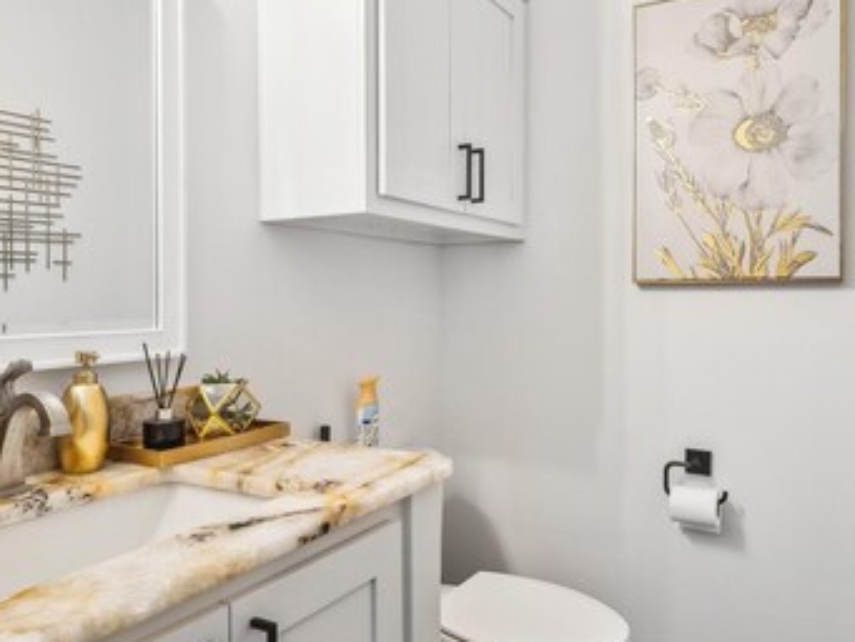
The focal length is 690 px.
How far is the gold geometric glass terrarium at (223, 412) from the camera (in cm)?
142.0
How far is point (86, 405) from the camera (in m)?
1.20
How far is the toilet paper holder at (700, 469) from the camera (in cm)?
189.9
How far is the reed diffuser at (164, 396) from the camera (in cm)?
135.2
